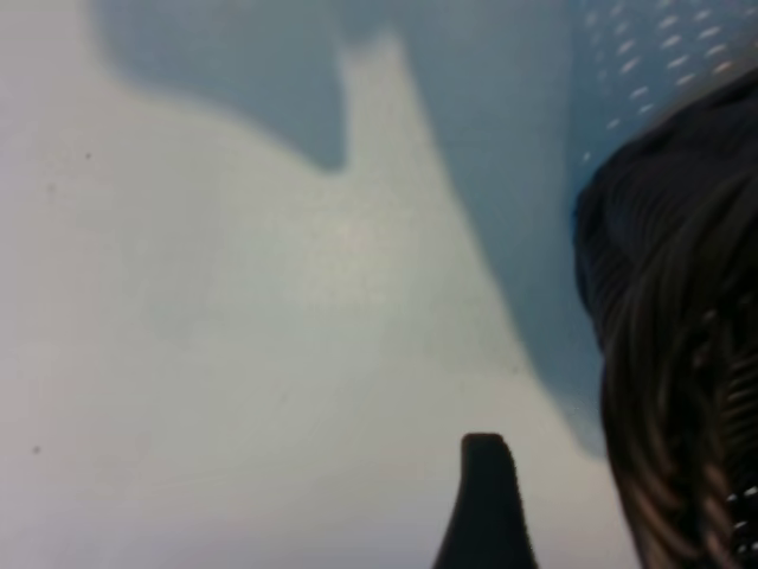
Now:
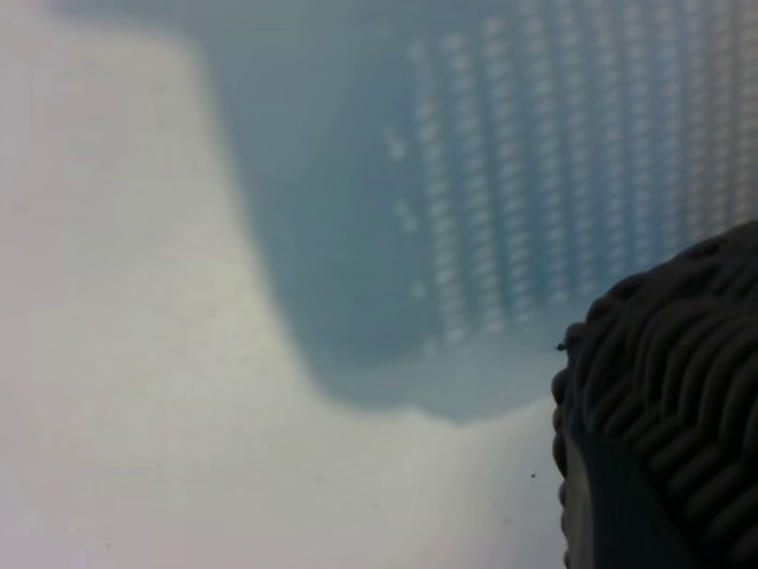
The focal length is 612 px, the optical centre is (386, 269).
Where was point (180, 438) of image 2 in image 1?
[365, 325]
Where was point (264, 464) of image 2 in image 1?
[445, 377]
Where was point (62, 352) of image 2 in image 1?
[264, 192]
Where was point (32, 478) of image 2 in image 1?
[204, 340]
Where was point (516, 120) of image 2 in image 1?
out of view
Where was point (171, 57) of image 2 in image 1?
out of view
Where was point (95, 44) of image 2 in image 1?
out of view
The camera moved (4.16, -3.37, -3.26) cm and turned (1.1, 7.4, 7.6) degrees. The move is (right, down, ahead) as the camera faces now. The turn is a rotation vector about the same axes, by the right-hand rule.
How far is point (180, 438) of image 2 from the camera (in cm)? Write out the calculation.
In image 1: (365, 325)
Lens distortion: small
Without the rotation = (365, 325) rotated by (-1.1, -7.4, -7.6) degrees = (294, 345)
Parallax in x = 294 - 180 = 114 px
Pixels from centre = 294 - 386 = -92 px
Depth = (focal length * move right - pixels from centre * move ahead) / parallax = (612 * 4.16 - (-92) * (-3.26)) / 114 = (2545.92 - 299.92) / 114 = 2246 / 114 = 19.7 cm
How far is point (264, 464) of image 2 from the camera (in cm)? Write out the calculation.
In image 1: (445, 377)
Lens distortion: small
Without the rotation = (445, 377) rotated by (-1.1, -7.4, -7.6) degrees = (381, 385)
Parallax in x = 381 - 264 = 117 px
Pixels from centre = 381 - 386 = -5 px
Depth = (focal length * move right - pixels from centre * move ahead) / parallax = (612 * 4.16 - (-5) * (-3.26)) / 117 = (2545.92 - 16.3) / 117 = 2529.62 / 117 = 21.6 cm
